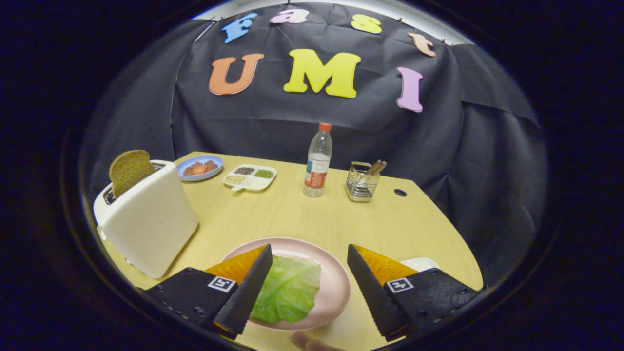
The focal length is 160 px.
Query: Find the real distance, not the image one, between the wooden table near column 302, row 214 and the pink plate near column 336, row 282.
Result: 8.5 in
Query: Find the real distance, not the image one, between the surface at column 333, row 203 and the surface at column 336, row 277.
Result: 10.7 in
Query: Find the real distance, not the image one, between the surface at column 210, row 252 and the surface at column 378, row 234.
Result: 14.4 in
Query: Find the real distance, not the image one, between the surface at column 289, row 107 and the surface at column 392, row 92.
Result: 21.4 in
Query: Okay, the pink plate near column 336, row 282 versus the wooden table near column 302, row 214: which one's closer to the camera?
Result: the pink plate
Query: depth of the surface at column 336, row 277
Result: 7.8 in
